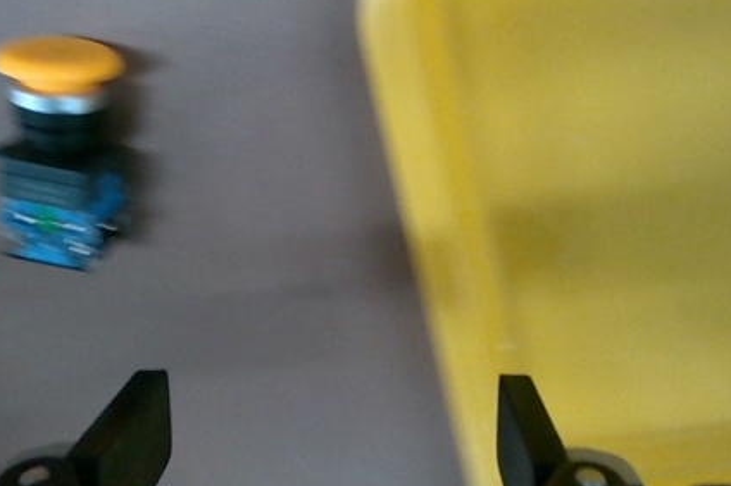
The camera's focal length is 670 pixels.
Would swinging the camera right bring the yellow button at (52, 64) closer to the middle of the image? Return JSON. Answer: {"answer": "no"}
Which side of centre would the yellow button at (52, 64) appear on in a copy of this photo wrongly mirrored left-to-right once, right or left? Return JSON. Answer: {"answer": "right"}
